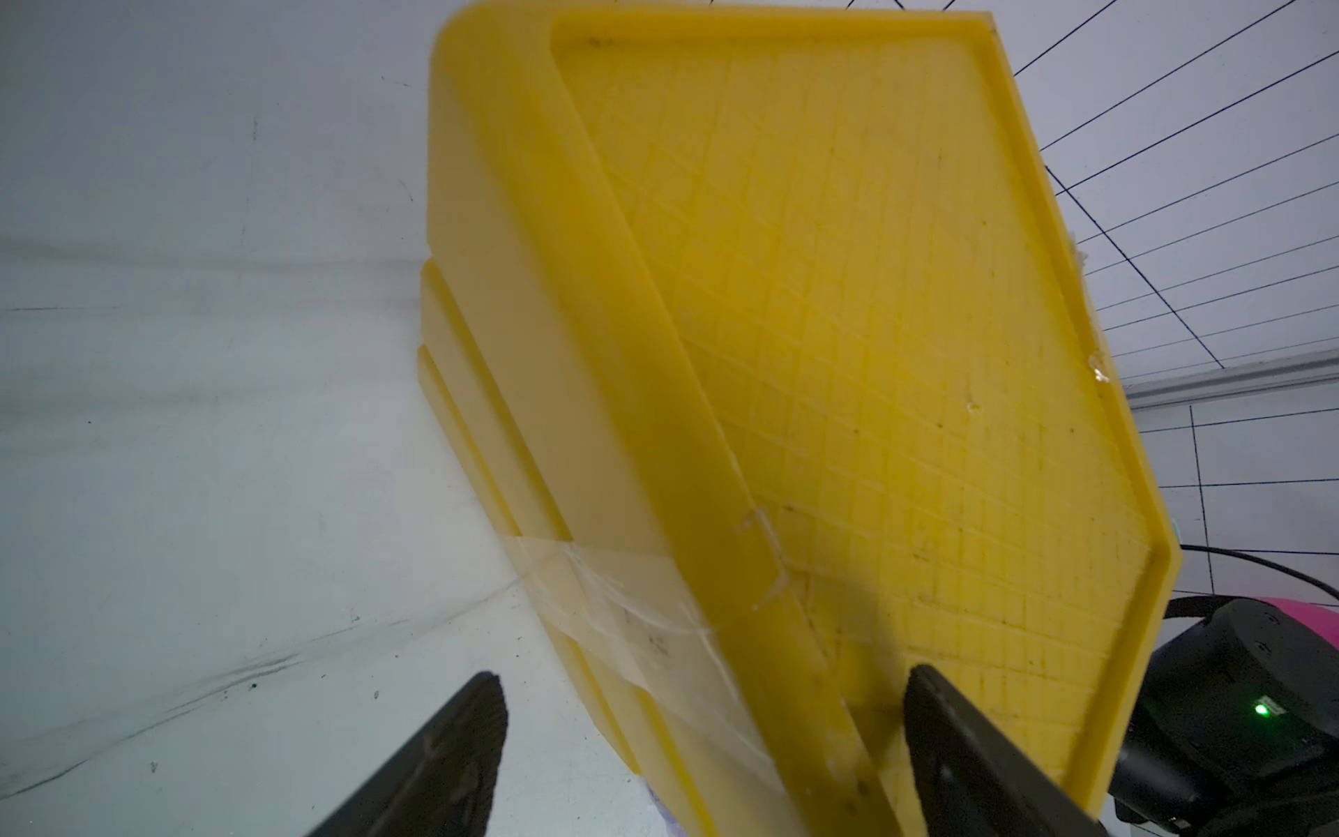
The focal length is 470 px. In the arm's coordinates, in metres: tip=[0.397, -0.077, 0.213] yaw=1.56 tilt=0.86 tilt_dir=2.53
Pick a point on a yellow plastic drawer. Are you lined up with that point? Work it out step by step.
Yellow plastic drawer: at (774, 388)
Going straight down, the gripper lands at: (691, 685)
Gap right in the picture ≈ 0.006 m
Gap up in the picture ≈ 0.055 m
Picture right, in the arm's axes = (cos(yaw), sin(yaw)) = (cos(1.56), sin(1.56)) = (0.011, 1.000)
Picture up, in the arm's axes = (-sin(yaw), cos(yaw)) = (-1.000, 0.011)
Move = gap right * picture right + gap up * picture up = 0.006 * (0.011, 1.000) + 0.055 * (-1.000, 0.011) = (-0.055, 0.007) m
Goal = tip + move = (0.397, -0.077) + (-0.055, 0.007) = (0.342, -0.070) m
Distance to move = sqrt((-0.055)^2 + 0.007^2) = 0.055 m
Lined up (within 0.02 m)? 0.055 >= 0.02, so no
